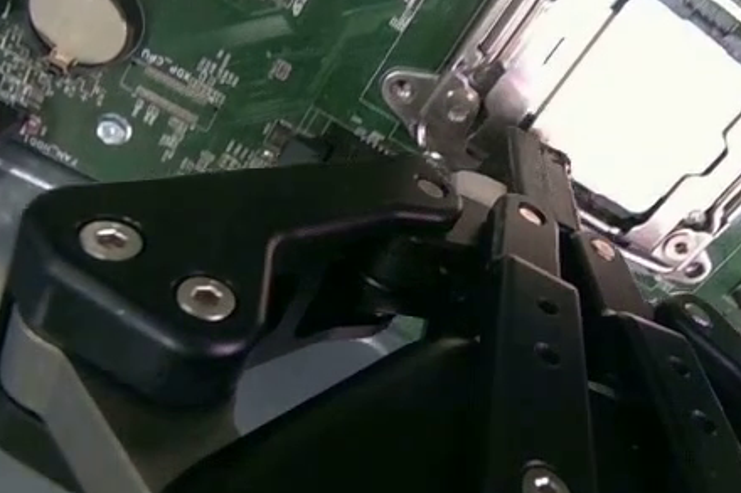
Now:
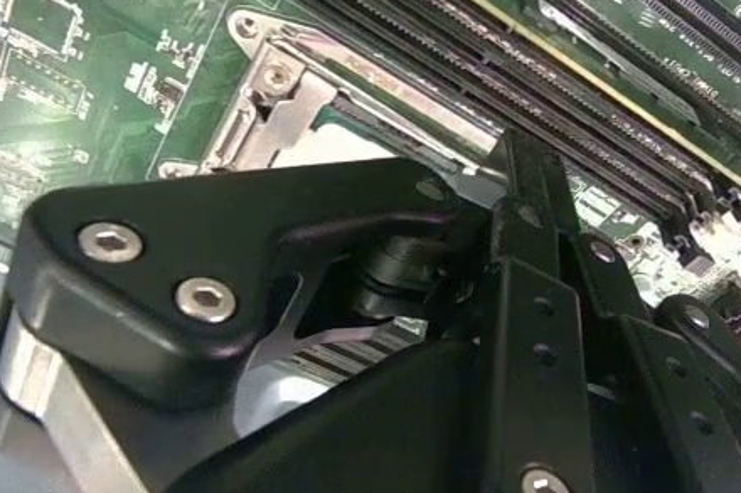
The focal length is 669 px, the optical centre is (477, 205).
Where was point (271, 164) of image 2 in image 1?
[549, 57]
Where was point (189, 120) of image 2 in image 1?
[437, 10]
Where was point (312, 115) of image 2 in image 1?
out of view
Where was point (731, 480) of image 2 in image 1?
on the gripper
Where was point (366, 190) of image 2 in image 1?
on the gripper
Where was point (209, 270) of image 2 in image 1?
on the gripper
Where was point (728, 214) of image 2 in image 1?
out of view
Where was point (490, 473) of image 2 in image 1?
on the gripper
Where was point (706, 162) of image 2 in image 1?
out of view
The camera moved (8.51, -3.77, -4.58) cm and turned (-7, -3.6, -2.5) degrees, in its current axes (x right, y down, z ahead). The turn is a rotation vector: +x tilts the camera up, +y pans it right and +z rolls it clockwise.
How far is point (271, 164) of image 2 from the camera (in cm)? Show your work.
In image 1: (549, 57)
Lens distortion: small
With the camera's turn undone = (549, 57) rotated by (7, 3.6, 2.5) degrees = (604, -29)
Disparity in x = 604 - 271 = 333 px
Pixels from centre = 604 - 477 = 127 px
Depth = (focal length · move right - pixels from centre · move ahead) / disparity = (669 · 8.51 - 127 · (-4.58)) / 333 = (5693.19 - (-581.66)) / 333 = 6274.85 / 333 = 18.8 cm
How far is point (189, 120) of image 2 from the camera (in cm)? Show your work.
In image 1: (437, 10)
Lens distortion: small
With the camera's turn undone = (437, 10) rotated by (7, 3.6, 2.5) degrees = (489, -83)
Disparity in x = 489 - 189 = 300 px
Pixels from centre = 489 - 477 = 12 px
Depth = (focal length · move right - pixels from centre · move ahead) / disparity = (669 · 8.51 - 12 · (-4.58)) / 300 = (5693.19 - (-54.96)) / 300 = 5748.15 / 300 = 19.2 cm
